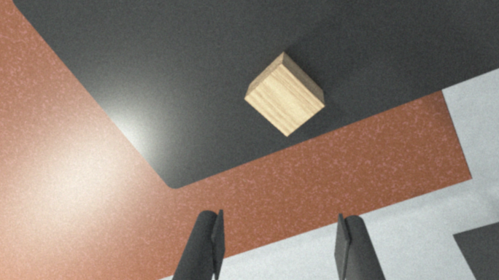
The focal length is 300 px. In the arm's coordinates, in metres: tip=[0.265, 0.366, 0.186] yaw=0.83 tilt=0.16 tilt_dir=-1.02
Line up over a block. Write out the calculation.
Block: pixel (285, 94)
Where the gripper would land: (292, 59)
Error right in the picture ≈ -0.006 m
Error up in the picture ≈ -0.026 m
Picture right, in the arm's axes = (cos(yaw), sin(yaw)) = (cos(0.83), sin(0.83)) = (0.675, 0.738)
Picture up, in the arm's axes = (-sin(yaw), cos(yaw)) = (-0.738, 0.675)
Move = error right × picture right + error up × picture up = -0.006 × (0.675, 0.738) + (-0.026) × (-0.738, 0.675) = (0.015, -0.022) m
Target = tip + move = (0.265, 0.366) + (0.015, -0.022) = (0.280, 0.344) m
Length of the move = √(0.015² + (-0.022)²) = 0.027 m
Lined up already (within 0.02 m)? 0.027 ≥ 0.02, so no
